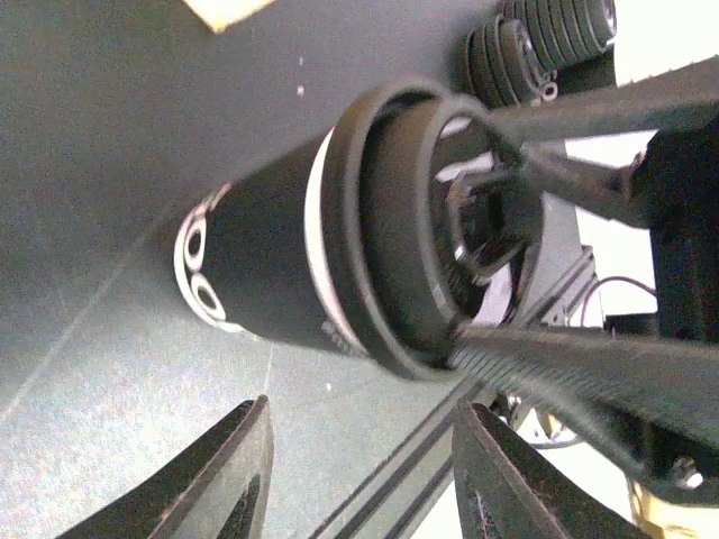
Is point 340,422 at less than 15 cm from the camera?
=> No.
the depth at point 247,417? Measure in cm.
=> Roughly 8.1 cm.
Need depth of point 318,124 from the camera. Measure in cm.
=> Roughly 25.0 cm.
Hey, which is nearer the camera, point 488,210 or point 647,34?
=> Point 488,210.
